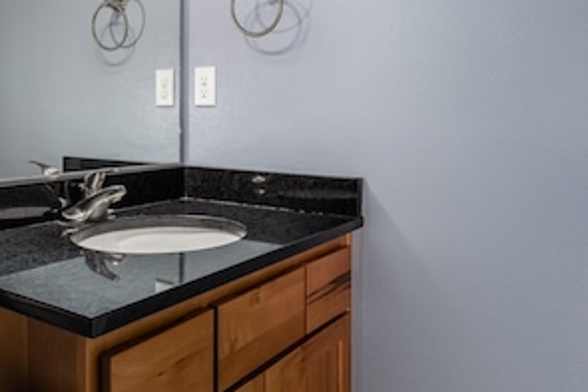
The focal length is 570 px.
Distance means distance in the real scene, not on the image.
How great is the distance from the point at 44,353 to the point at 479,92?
43.2 inches

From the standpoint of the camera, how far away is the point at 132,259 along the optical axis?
1.08 meters

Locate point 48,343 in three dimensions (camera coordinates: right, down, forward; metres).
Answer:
(-0.37, 0.22, 0.83)

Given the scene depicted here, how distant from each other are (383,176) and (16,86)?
3.15 feet

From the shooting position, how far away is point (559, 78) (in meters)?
1.36

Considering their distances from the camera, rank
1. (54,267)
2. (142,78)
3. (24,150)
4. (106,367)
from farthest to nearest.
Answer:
1. (142,78)
2. (24,150)
3. (54,267)
4. (106,367)

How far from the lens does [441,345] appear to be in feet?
5.06

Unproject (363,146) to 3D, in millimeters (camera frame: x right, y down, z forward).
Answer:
(169, -137, 1548)

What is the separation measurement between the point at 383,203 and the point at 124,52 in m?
0.85

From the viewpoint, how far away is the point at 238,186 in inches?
67.5

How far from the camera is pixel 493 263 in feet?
4.81

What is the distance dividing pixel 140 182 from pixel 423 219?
0.77m

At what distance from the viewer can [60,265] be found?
1.00m

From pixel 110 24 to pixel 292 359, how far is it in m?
1.03

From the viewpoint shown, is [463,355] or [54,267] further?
[463,355]

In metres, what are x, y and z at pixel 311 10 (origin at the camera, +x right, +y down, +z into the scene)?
(0.04, -0.51, 1.55)

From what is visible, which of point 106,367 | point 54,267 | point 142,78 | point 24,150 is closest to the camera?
point 106,367

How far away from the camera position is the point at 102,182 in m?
1.48

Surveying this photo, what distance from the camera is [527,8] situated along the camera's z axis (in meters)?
1.36

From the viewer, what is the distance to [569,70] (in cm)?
135

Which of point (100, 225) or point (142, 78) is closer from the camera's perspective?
point (100, 225)

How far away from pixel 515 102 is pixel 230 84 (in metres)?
0.75
